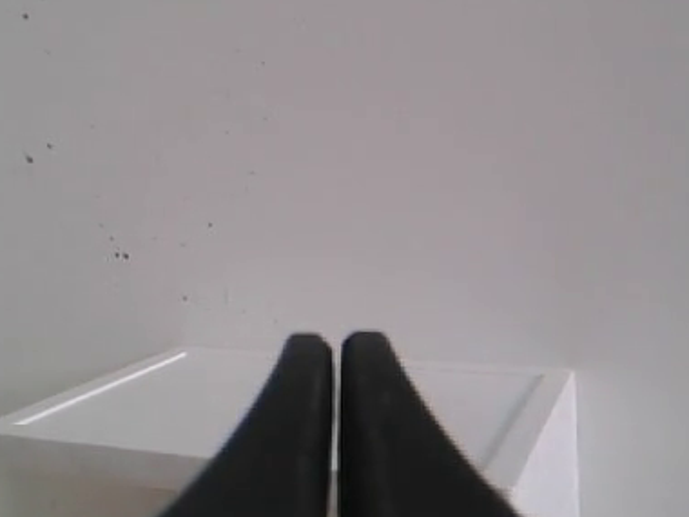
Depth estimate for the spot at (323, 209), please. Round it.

Around 74 cm

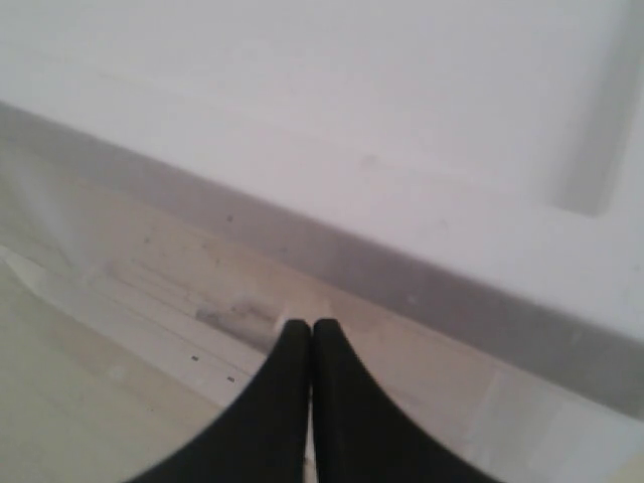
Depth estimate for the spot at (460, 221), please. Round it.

Around 8 cm

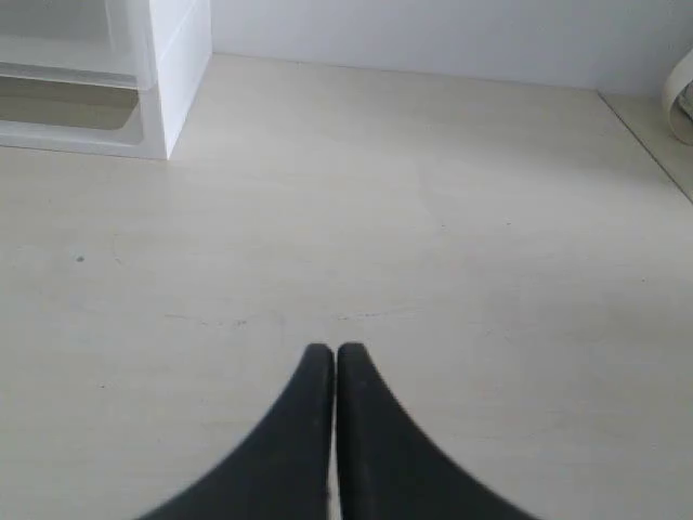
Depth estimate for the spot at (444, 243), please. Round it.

Around 42 cm

